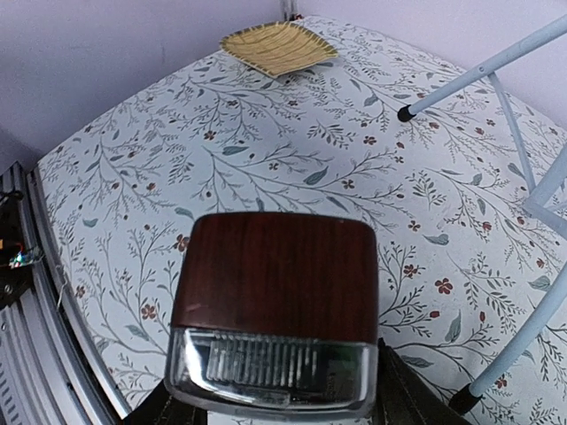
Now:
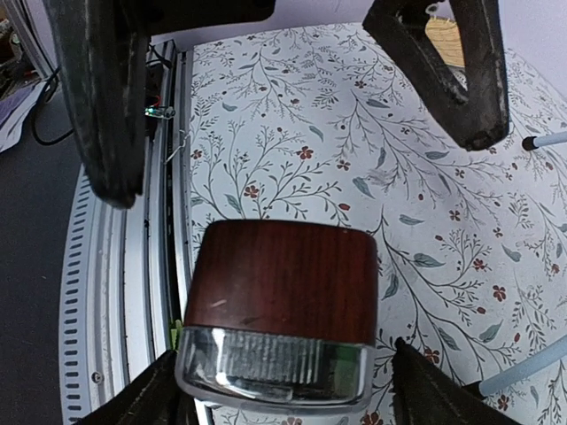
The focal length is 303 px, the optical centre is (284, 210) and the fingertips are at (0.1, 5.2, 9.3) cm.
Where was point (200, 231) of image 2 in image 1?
[121, 376]
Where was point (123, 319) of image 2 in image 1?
out of view
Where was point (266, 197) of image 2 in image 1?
[164, 311]
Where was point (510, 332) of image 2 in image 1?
[473, 316]
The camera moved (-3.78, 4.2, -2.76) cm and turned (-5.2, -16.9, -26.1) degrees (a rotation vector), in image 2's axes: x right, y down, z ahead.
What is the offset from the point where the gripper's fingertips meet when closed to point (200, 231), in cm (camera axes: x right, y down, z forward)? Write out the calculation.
In image 1: (121, 376)
Lens distortion: too large to triangulate
Depth ≈ 29.1 cm
Right of the camera ≈ -8.3 cm
Down from the camera ≈ 2.1 cm
From the fingertips = (right, down, depth) - fingertips = (-8.3, 2.1, 29.1) - (0.1, 5.2, 9.3) = (-8.4, -3.1, 19.8) cm
Between the fingers? no
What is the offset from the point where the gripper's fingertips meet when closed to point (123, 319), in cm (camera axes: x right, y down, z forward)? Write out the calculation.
In image 1: out of view, so can't triangulate
Depth ≈ 24.3 cm
Right of the camera ≈ -15.1 cm
Down from the camera ≈ 10.2 cm
From the fingertips = (right, down, depth) - fingertips = (-15.1, 10.2, 24.3) - (0.1, 5.2, 9.3) = (-15.2, 5.0, 15.0) cm
Between the fingers? no
